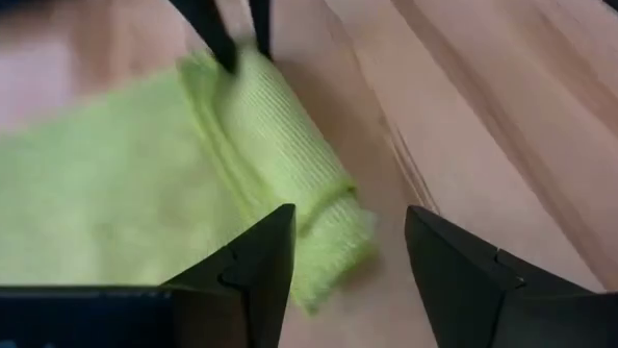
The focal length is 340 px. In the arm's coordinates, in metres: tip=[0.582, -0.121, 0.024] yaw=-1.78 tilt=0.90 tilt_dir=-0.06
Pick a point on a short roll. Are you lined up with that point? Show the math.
Short roll: pixel (292, 151)
Spot straight below the gripper: (360, 235)
Offset right in the picture ≈ -0.026 m
Offset up in the picture ≈ 0.036 m
Picture right, in the arm's axes = (cos(yaw), sin(yaw)) = (cos(-1.78), sin(-1.78)) = (-0.208, -0.978)
Picture up, in the arm's axes = (-sin(yaw), cos(yaw)) = (0.978, -0.208)
Move = offset right * picture right + offset up * picture up = -0.026 * (-0.208, -0.978) + 0.036 * (0.978, -0.208) = (0.041, 0.018) m
Target = tip + move = (0.582, -0.121) + (0.041, 0.018) = (0.623, -0.103) m
Distance to move = sqrt(0.041^2 + 0.018^2) = 0.045 m
Lined up (within 0.02 m)? 0.045 >= 0.02, so no
